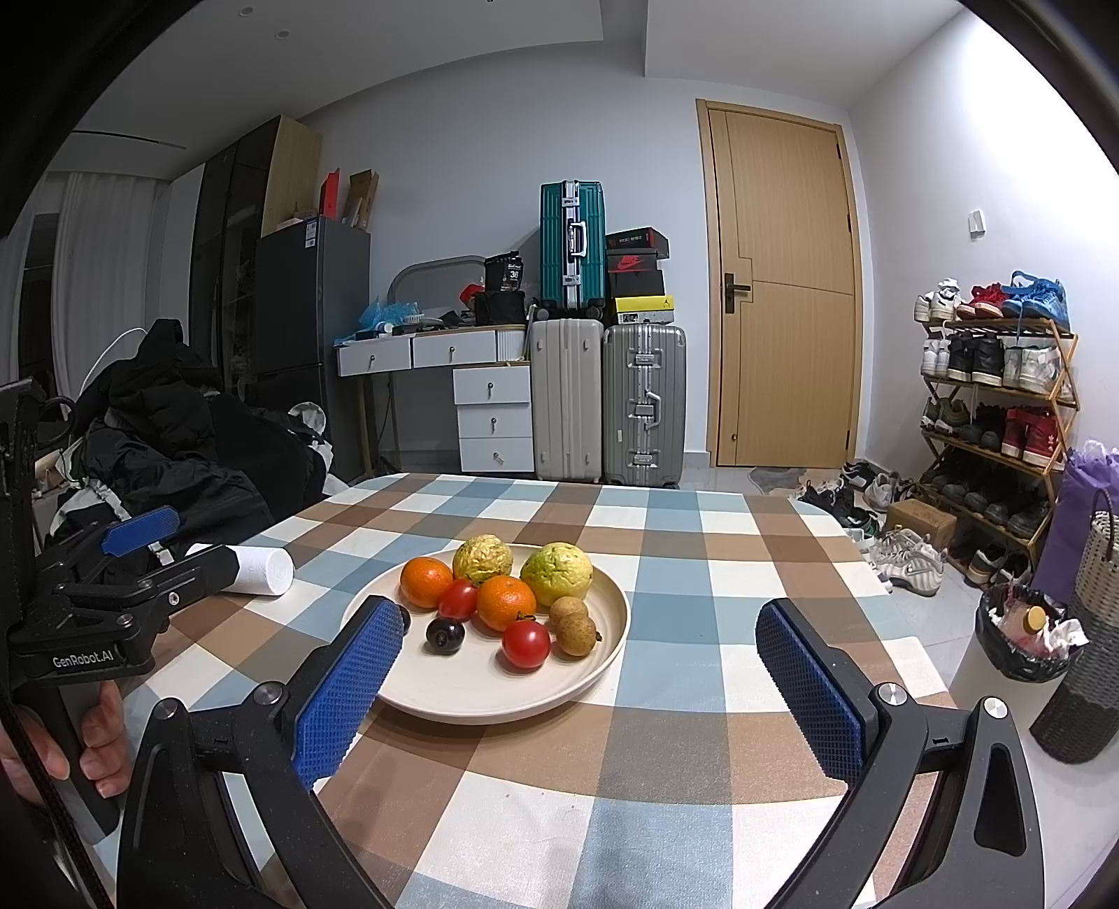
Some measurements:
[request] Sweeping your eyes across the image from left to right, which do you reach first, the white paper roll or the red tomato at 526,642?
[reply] The white paper roll
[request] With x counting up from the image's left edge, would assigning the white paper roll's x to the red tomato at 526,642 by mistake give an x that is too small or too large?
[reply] Too small
